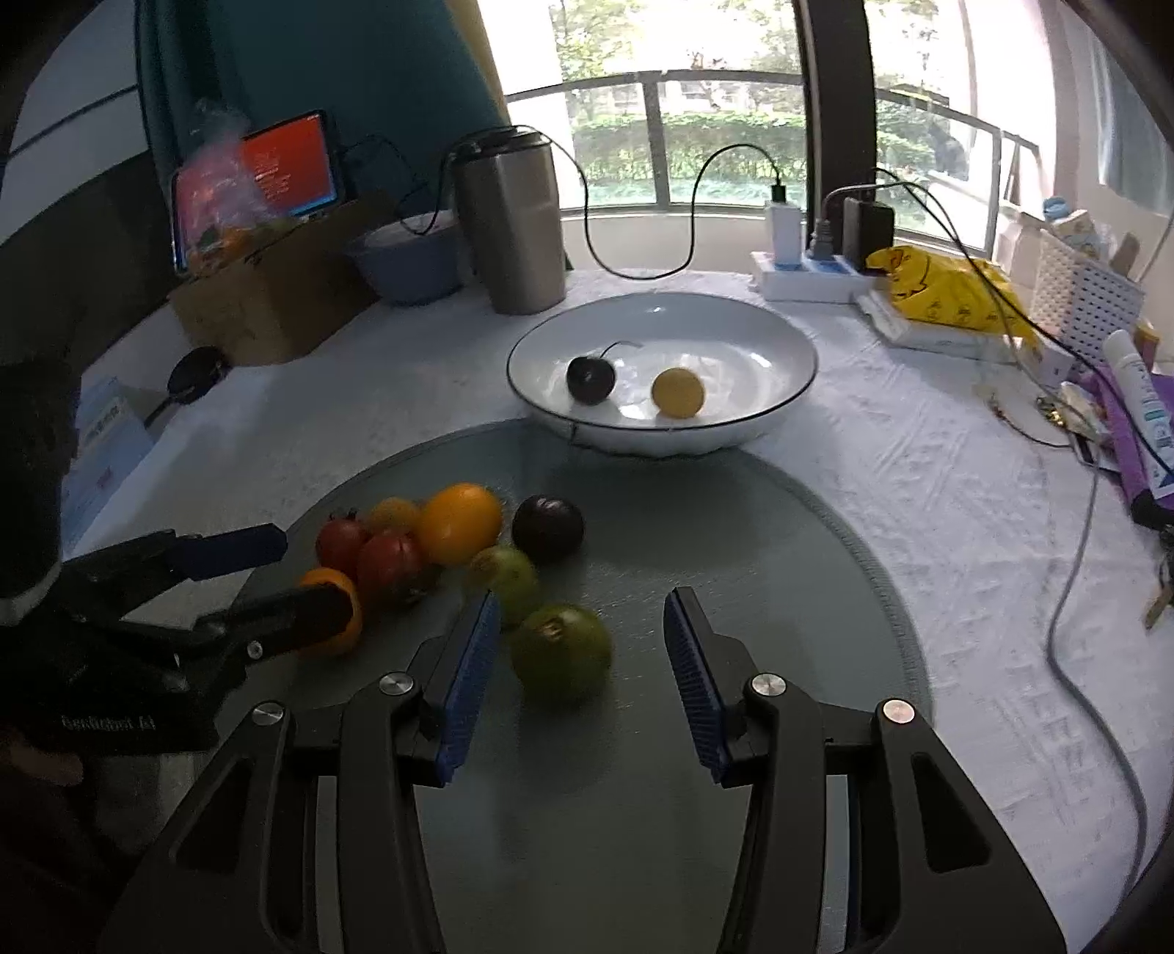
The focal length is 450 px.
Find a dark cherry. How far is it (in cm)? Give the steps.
Position in the image: (589, 379)
Edges: (566, 380), (615, 380)
Apparent size = 615 − 566 = 49 px
Actual size ≈ 2.7 cm
Depth = focal length × actual size / apparent size = 450 × 2.7 / 49 = 24.8 cm
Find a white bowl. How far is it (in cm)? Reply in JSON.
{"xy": [778, 346], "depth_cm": 25.1}
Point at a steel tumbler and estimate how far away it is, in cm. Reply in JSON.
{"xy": [511, 221], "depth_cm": 32.2}
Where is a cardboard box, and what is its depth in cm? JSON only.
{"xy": [272, 294], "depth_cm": 34.4}
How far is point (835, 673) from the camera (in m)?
0.127
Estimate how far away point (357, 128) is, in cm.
40.9
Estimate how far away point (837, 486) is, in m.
0.188
